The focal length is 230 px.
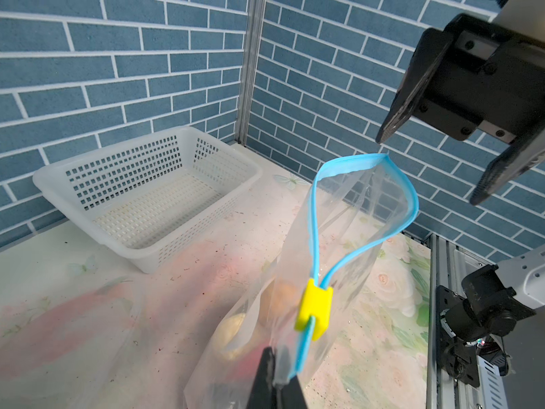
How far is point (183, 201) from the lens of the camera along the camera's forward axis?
55.8cm

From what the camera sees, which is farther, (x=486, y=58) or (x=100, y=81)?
(x=100, y=81)

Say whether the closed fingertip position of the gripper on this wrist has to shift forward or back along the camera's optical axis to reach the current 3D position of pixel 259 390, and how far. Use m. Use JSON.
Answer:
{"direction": "back", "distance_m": 0.024}

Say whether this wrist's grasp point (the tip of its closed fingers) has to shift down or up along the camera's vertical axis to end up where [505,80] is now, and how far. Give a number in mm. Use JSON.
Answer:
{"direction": "up", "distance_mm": 133}

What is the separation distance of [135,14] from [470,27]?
0.513m

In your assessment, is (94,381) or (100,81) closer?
(94,381)

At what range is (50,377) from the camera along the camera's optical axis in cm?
27.9

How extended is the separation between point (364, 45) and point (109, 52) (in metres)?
0.563

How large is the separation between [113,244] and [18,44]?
0.287 metres

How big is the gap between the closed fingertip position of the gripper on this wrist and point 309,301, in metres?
0.026

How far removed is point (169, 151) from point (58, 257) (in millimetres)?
307

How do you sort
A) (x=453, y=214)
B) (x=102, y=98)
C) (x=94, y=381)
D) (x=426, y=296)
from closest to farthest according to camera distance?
(x=94, y=381), (x=102, y=98), (x=426, y=296), (x=453, y=214)

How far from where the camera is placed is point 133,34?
0.449 meters

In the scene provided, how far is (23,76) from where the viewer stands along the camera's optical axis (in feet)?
1.147

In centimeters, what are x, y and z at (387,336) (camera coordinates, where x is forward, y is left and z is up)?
(42.0, -22.1, -23.8)

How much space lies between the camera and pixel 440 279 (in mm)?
563

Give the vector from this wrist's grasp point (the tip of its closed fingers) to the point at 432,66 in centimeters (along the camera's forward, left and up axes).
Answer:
(6.8, -10.6, 14.2)

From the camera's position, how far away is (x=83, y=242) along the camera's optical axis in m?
0.427

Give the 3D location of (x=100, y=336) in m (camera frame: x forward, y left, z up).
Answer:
(0.324, 0.253, -0.181)

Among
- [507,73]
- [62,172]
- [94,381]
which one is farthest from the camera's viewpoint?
[62,172]

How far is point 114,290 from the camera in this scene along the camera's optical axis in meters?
0.376

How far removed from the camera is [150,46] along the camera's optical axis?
48.4cm

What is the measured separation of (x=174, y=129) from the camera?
0.589 meters

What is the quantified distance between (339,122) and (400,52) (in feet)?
0.666

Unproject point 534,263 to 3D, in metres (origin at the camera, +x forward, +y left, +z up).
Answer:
(0.341, -0.399, -0.084)

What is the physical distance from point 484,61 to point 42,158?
23.41 inches

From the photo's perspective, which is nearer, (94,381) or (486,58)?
(486,58)
